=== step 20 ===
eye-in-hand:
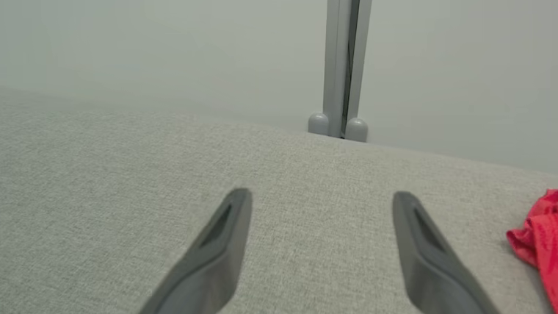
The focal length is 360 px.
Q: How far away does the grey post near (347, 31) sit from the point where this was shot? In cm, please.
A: 57.3 cm.
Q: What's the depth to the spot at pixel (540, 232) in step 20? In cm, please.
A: 19.6 cm.
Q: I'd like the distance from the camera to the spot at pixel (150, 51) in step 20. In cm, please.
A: 71.8 cm.
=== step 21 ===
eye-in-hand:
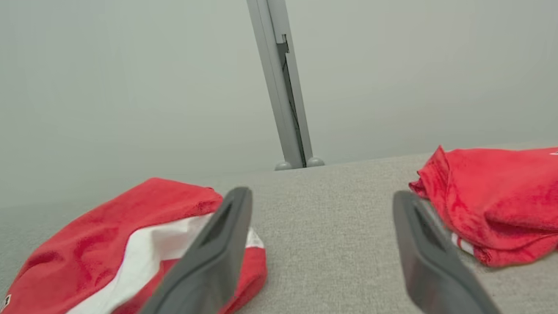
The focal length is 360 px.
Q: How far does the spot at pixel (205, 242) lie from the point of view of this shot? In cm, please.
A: 8.7 cm.
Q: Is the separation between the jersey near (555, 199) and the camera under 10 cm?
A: Nope.
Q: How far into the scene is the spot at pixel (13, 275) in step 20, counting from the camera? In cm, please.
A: 21.4 cm.
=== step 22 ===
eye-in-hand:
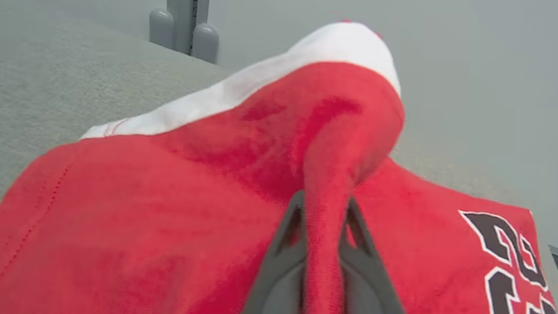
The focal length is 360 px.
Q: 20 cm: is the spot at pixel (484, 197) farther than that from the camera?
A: Yep.
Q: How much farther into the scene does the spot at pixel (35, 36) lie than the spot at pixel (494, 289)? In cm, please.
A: 10.4 cm.
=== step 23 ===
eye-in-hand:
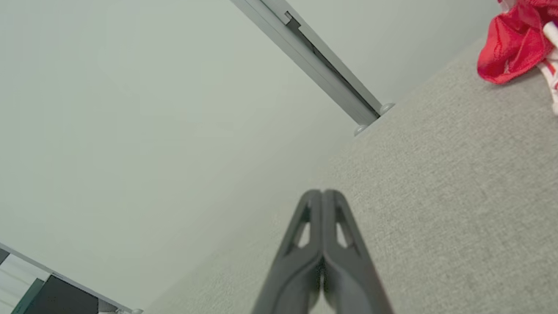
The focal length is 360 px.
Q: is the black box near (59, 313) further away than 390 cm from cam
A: Nope.
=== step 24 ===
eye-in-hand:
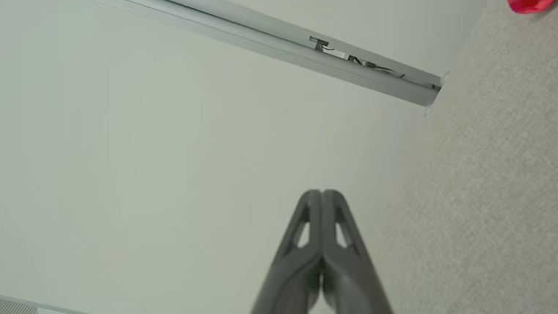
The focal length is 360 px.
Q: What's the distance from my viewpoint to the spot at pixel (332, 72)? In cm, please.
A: 68.0 cm.
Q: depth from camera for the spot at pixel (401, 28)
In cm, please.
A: 62.3 cm.
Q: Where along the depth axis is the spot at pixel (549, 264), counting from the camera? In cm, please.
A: 16.6 cm.
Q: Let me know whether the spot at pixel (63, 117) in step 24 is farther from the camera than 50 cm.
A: Yep.
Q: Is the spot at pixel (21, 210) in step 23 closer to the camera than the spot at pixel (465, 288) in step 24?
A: Nope.
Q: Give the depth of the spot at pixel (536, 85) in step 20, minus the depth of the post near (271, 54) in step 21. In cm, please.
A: -21.1 cm.
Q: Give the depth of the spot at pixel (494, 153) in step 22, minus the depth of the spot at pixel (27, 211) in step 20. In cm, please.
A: 33.9 cm.
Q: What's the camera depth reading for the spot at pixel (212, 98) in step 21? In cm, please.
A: 76.4 cm.
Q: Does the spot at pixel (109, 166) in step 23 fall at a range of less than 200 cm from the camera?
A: Yep.
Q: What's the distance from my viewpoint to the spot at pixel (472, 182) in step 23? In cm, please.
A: 22.9 cm.
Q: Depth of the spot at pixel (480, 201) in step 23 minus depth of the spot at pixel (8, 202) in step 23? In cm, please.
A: -78.4 cm.
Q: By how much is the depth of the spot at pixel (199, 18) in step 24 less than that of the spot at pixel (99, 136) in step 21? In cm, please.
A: 18.6 cm.
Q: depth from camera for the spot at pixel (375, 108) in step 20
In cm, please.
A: 61.9 cm.
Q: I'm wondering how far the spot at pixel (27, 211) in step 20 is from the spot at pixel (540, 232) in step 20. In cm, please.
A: 33.4 cm.
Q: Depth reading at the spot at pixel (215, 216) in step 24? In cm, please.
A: 90.7 cm.
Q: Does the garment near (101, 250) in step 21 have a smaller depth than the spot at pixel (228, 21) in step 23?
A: Yep.
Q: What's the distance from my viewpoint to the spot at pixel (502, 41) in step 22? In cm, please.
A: 48.1 cm.
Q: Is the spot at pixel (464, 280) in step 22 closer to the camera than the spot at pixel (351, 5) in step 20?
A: Yep.
